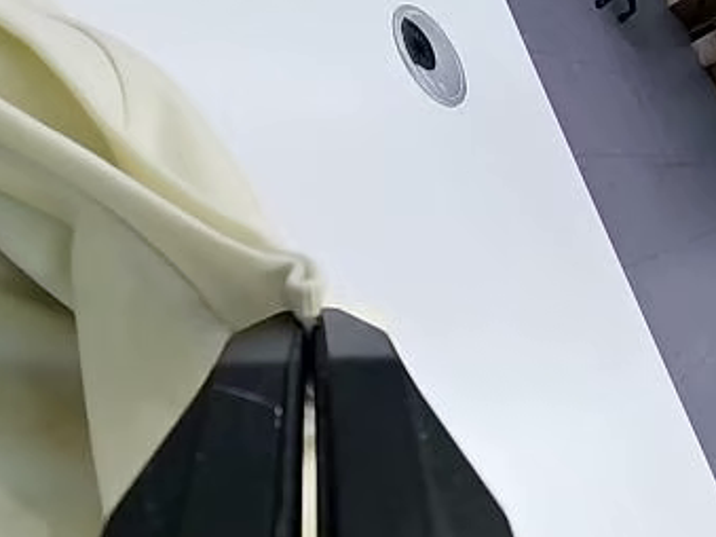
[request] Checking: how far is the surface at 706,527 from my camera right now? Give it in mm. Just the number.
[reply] 379
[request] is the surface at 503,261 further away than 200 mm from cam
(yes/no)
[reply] yes
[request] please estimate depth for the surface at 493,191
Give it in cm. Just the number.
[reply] 34.9
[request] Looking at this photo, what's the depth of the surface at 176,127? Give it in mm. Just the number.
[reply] 125
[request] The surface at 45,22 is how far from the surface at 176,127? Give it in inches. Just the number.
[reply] 1.3
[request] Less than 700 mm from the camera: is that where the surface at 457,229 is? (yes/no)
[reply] yes
